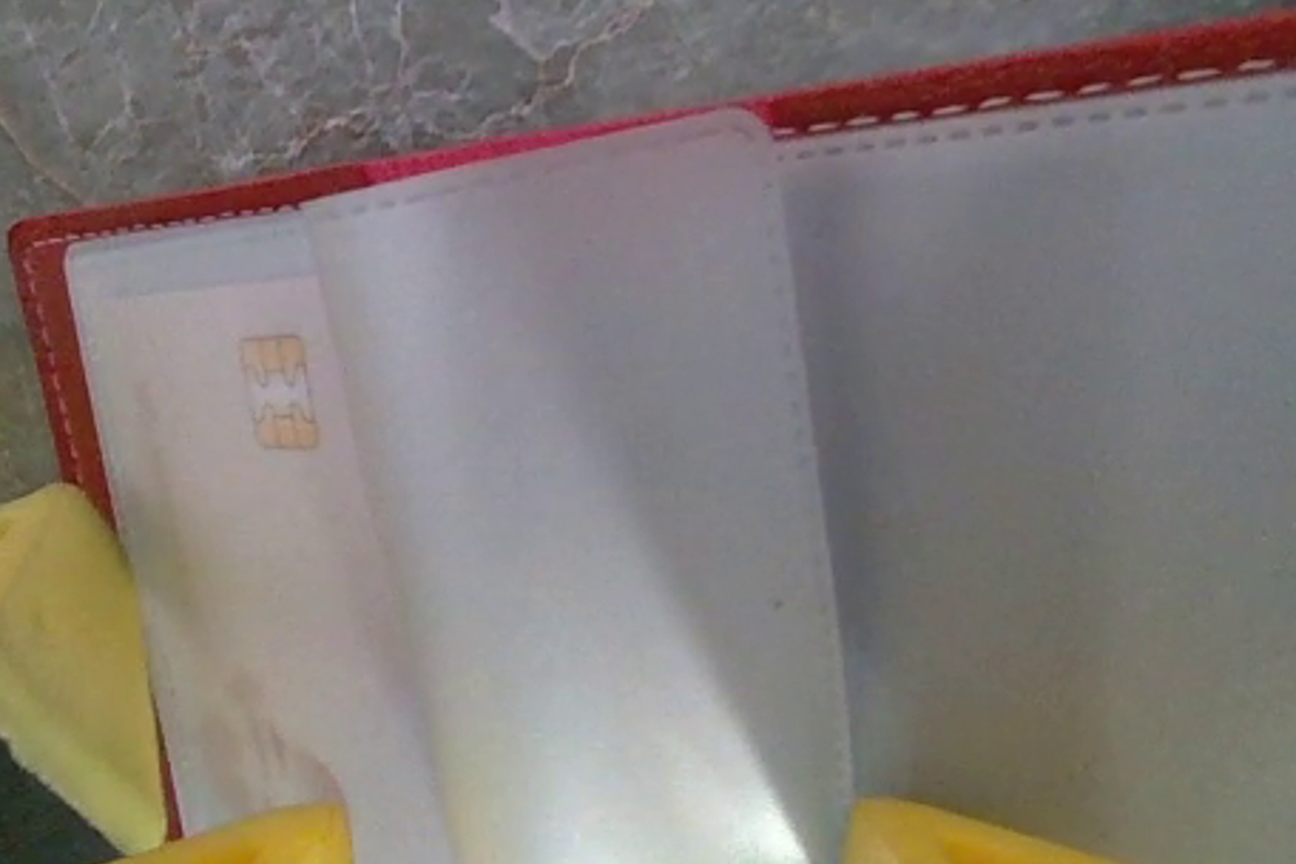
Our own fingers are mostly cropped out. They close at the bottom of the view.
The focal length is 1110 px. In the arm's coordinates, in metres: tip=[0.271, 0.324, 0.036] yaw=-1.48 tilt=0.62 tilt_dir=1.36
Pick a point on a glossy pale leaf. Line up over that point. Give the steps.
Glossy pale leaf: pixel (609, 618)
Going straight down, the gripper lands at: (595, 852)
Error right in the picture ~ 0.002 m
Error up in the picture ~ 0.022 m
Picture right, in the arm's axes = (cos(yaw), sin(yaw)) = (cos(-1.48), sin(-1.48)) = (0.091, -0.996)
Picture up, in the arm's axes = (-sin(yaw), cos(yaw)) = (0.996, 0.091)
Move = error right * picture right + error up * picture up = 0.002 * (0.091, -0.996) + 0.022 * (0.996, 0.091) = (0.022, 0.000) m
Target = tip + move = (0.271, 0.324) + (0.022, 0.000) = (0.293, 0.324) m
Length of the move = sqrt(0.022**2 + 0.000**2) = 0.022 m
Lined up before the move (within 0.02 m)? 0.022 >= 0.02, so no
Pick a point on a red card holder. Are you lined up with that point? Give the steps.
Red card holder: pixel (1092, 63)
Going straight down, the gripper lands at: (595, 852)
Error right in the picture ~ 0.029 m
Error up in the picture ~ 0.063 m
Picture right, in the arm's axes = (cos(yaw), sin(yaw)) = (cos(-1.48), sin(-1.48)) = (0.091, -0.996)
Picture up, in the arm's axes = (-sin(yaw), cos(yaw)) = (0.996, 0.091)
Move = error right * picture right + error up * picture up = 0.029 * (0.091, -0.996) + 0.063 * (0.996, 0.091) = (0.065, -0.023) m
Target = tip + move = (0.271, 0.324) + (0.065, -0.023) = (0.336, 0.301) m
Length of the move = sqrt(0.065**2 + (-0.023)**2) = 0.069 m
Lined up (within 0.02 m)? 0.069 >= 0.02, so no
